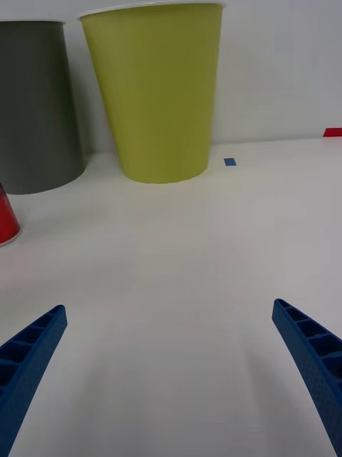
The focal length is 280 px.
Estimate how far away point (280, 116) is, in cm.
57.8
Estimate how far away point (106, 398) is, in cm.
18.7
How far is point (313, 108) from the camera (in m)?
0.570
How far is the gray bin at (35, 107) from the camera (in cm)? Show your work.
Actual span ≈ 23.8 cm
Opposite edges: (44, 20), (44, 191)
Span in pixels = 191 − 20 = 171 px
Distance = focal length × actual span ÷ span in pixels = 280 × 23.8 ÷ 171 = 39.0 cm
